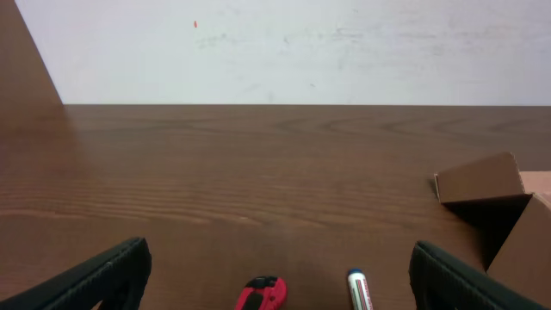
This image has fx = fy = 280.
The estimated depth of the spot at pixel (1, 96) from the camera is 52.8 centimetres.
The spot at pixel (245, 166) lies at roughly 42.3 centimetres from the camera.
A string stretched from the spot at pixel (200, 153) to the spot at pixel (245, 166) would measure 8.6 centimetres.
The additional distance from the camera to the spot at pixel (217, 139), beyond the spot at pixel (402, 241), is 19.4 centimetres.
